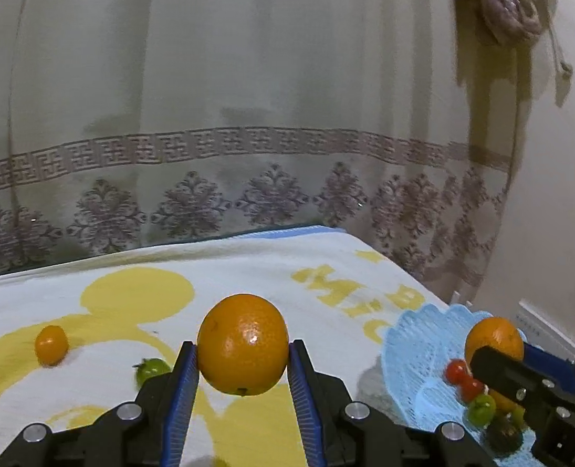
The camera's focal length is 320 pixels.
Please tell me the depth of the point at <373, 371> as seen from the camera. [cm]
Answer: about 30.0 cm
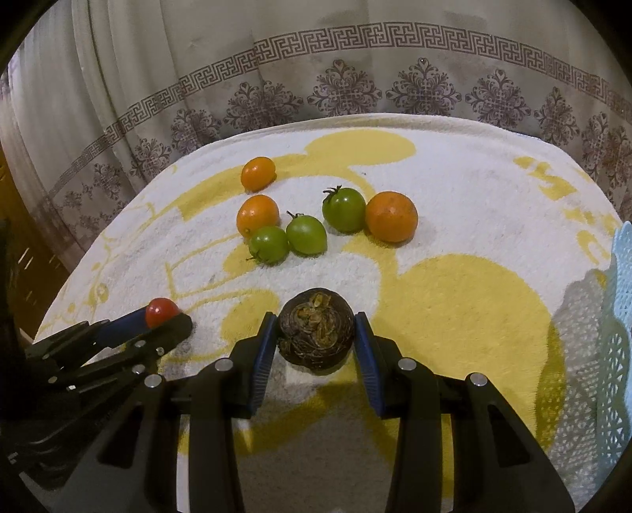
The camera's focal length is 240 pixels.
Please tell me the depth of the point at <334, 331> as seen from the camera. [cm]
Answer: about 10.6 cm
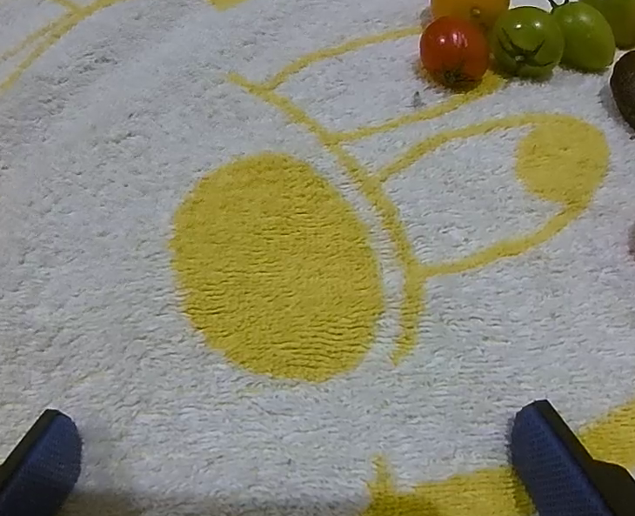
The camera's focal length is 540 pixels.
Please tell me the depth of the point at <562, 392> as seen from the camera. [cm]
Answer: about 11.4 cm
